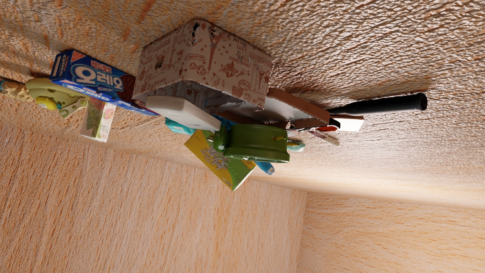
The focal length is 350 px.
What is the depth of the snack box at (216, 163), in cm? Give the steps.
Edge pixels: (194, 133), (246, 179)
Real span ≈ 17.4 cm
Apparent span = √((246 − 194)² + (179 − 133)²) = 69 px
Distance = focal length × real span / apparent span = 350 × 17.4 / 69 = 88.3 cm
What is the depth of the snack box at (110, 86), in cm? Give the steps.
Edge pixels: (50, 74), (158, 114)
Real span ≈ 22.0 cm
Apparent span = √((158 − 50)² + (114 − 74)²) = 115 px
Distance = focal length × real span / apparent span = 350 × 22.0 / 115 = 67.0 cm
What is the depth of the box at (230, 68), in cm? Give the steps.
Edge pixels: (143, 48), (325, 126)
Real span ≈ 30.0 cm
Apparent span = √((325 − 143)² + (126 − 48)²) = 198 px
Distance = focal length × real span / apparent span = 350 × 30.0 / 198 = 53.0 cm
